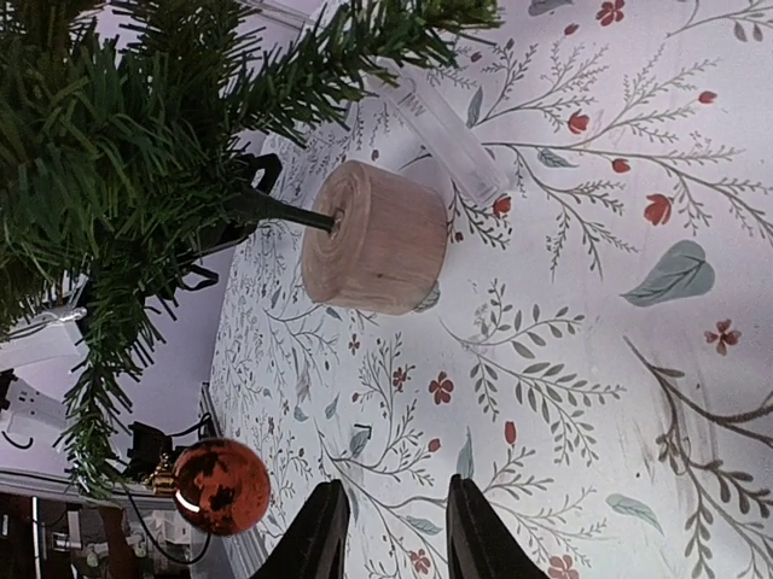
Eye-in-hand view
Query: Ignore everything else; how wide is the stump?
Result: ~6.0 cm
Query: Which of these two is further from the camera: the stump, the red ball?
Result: The stump
Query: What is the Euclidean distance between the red ball located at (224,485) and the stump located at (379,259)?
Result: ~12.6 cm
